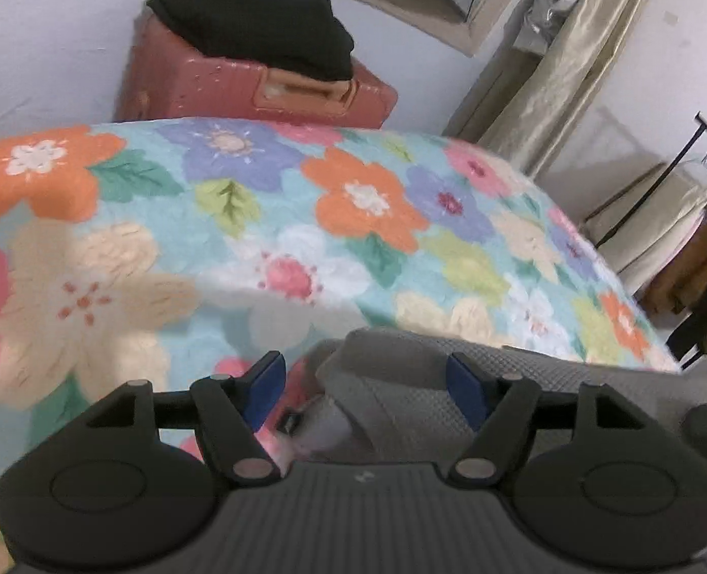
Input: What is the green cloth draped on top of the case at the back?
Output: The cloth there is black, not green.
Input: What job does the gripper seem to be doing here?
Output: Handling a grey cloth or garment on a bed, perhaps folding it
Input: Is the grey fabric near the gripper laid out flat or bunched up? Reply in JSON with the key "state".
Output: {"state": "bunched up"}
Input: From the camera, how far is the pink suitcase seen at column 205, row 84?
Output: 38.9cm
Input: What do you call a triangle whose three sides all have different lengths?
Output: A scalene triangle
